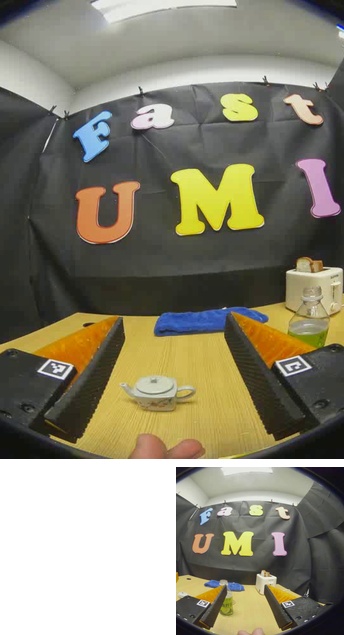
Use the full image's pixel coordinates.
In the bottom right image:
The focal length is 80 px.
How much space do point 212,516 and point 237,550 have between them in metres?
0.707

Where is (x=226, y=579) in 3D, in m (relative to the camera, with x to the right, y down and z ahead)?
(-0.334, 0.332, 0.684)

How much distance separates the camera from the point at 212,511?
84.8 cm

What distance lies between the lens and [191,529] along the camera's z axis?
2.299 feet

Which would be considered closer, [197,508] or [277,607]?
[277,607]

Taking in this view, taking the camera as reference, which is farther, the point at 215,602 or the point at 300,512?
the point at 300,512

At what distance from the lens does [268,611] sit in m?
0.259

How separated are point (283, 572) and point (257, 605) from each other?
20.93 inches

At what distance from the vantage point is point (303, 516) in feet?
2.925

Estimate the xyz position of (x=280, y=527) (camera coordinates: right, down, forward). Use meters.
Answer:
(0.264, -0.332, 0.881)

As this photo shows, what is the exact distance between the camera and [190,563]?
61.3cm

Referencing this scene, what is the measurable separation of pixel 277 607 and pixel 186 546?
1.099 m

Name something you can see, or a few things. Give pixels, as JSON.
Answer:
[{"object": "water bottle", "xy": [227, 603]}]

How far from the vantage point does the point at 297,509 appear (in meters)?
0.949

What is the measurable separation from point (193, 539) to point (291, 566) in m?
1.238

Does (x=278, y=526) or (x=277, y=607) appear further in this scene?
(x=278, y=526)

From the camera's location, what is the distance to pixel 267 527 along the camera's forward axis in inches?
34.27

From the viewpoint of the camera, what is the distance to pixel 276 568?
0.779m
